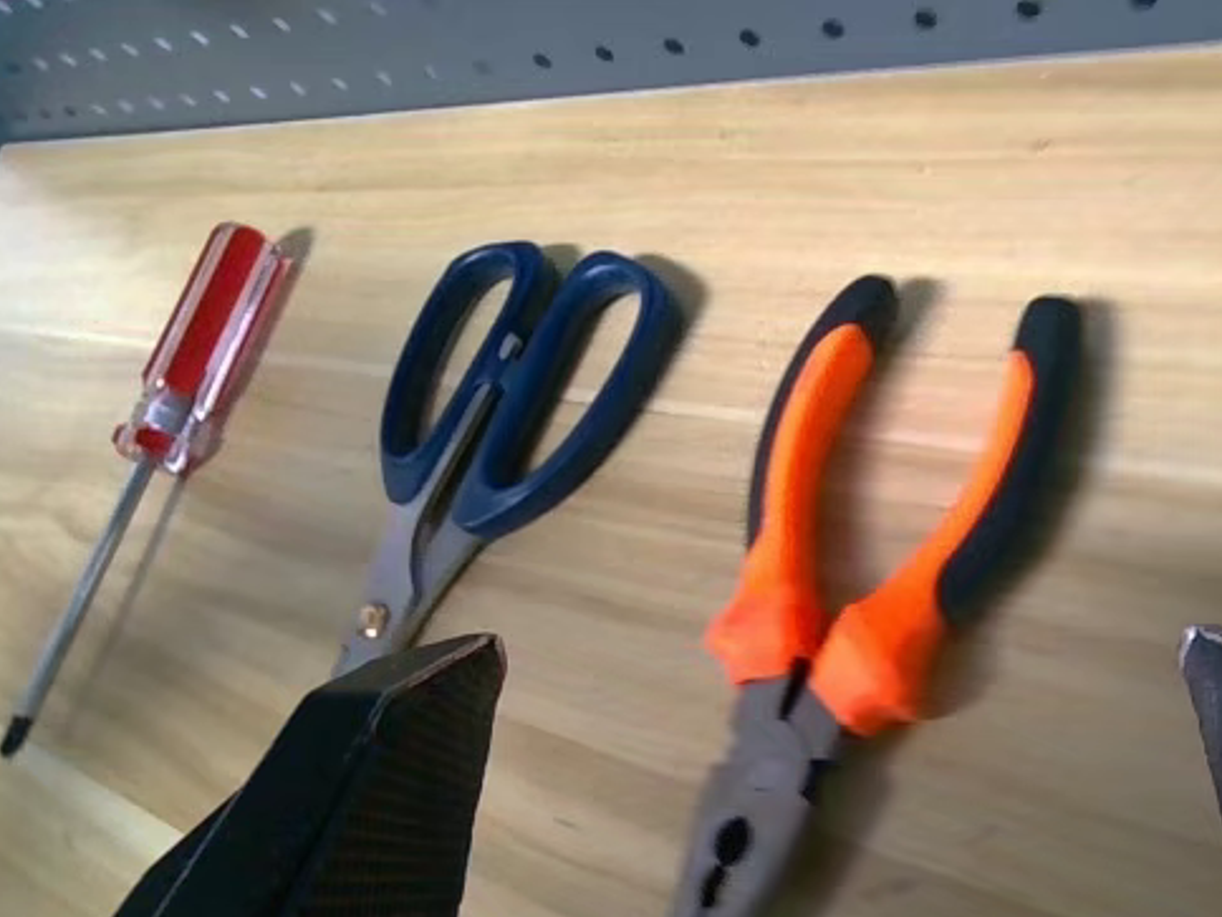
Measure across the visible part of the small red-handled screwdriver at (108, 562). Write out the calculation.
Actual size ~ 18.7 cm
Opposite edges: (22, 744), (263, 235)
Size in pixels = sqrt((263 - 22)**2 + (744 - 235)**2) = 563 px
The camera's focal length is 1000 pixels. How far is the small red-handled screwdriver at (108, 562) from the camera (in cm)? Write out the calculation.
Distance from the camera = focal length * actual size / size in pixels = 1000 * 18.7 / 563 = 33.2 cm
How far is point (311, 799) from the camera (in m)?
0.066
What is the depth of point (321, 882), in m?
0.063
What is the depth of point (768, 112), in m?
0.265
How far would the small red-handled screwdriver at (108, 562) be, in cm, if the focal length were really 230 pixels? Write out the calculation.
Distance from the camera = focal length * actual size / size in pixels = 230 * 18.7 / 563 = 7.6 cm
